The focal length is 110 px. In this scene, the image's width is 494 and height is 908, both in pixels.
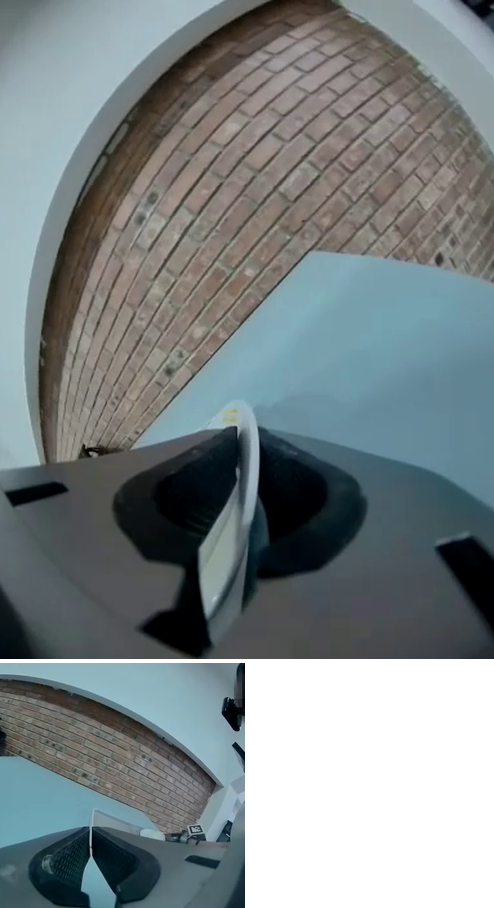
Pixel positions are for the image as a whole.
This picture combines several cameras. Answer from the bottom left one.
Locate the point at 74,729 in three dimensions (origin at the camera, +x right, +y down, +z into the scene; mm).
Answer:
(-358, -453, 711)

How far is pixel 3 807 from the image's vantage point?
17.7 centimetres

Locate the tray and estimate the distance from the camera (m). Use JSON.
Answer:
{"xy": [114, 823], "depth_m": 0.478}

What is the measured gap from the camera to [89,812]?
1.559 ft

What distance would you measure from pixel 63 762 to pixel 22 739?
1.461ft

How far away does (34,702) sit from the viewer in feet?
1.757

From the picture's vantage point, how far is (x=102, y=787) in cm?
88.4

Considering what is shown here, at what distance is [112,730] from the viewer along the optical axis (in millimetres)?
801

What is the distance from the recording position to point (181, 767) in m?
1.069

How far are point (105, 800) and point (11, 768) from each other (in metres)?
0.667

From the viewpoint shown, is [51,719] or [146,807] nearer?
[51,719]

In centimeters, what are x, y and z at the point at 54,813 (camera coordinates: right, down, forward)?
(-23.3, 10.7, 31.8)

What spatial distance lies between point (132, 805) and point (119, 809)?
0.276m

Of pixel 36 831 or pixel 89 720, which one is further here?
pixel 89 720

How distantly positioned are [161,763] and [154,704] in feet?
1.630

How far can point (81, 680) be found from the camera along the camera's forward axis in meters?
0.526

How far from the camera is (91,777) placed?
838 millimetres

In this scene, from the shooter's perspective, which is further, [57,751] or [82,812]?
[57,751]
